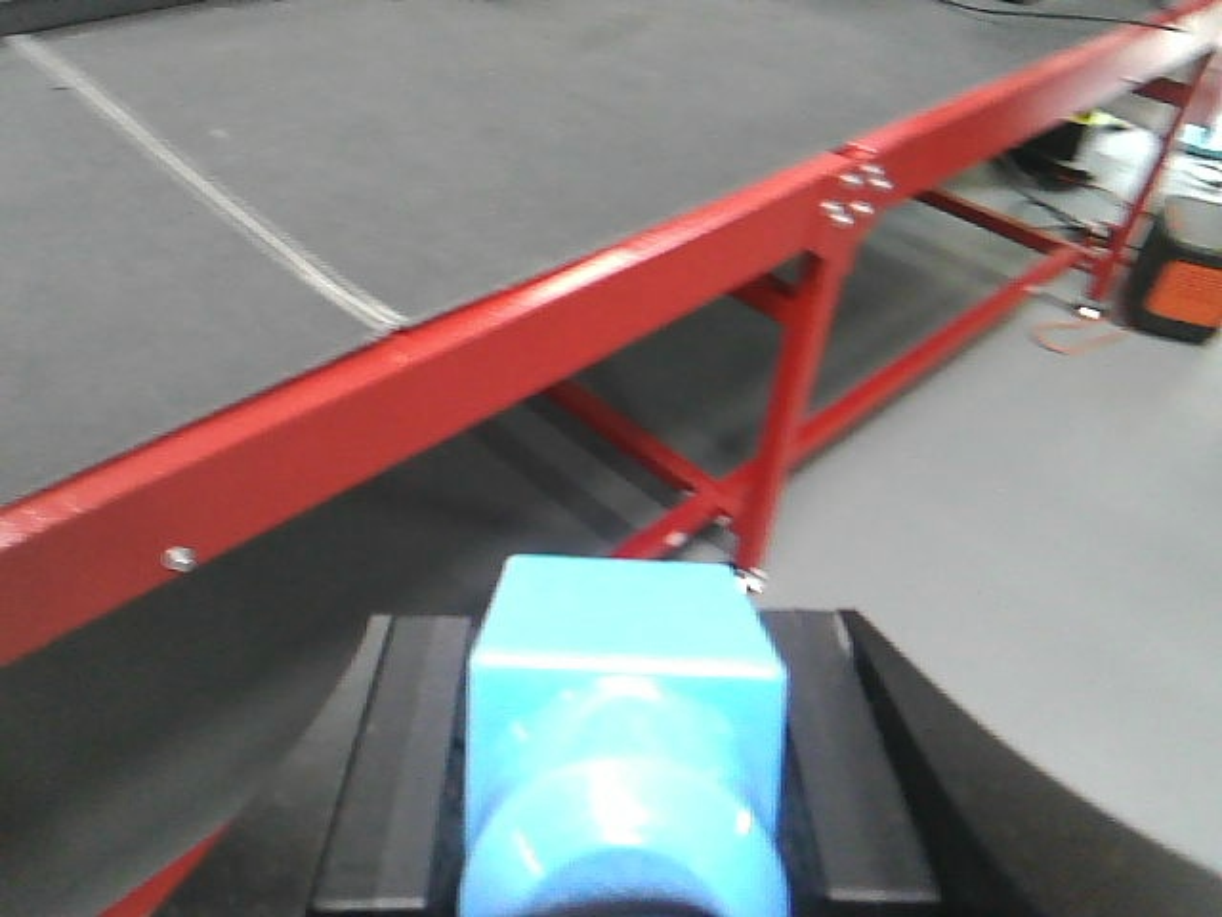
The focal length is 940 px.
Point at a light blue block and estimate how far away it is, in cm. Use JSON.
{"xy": [625, 686], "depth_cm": 9.3}
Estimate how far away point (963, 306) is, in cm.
231.1
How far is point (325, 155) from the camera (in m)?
1.024
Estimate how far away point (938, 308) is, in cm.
230.0
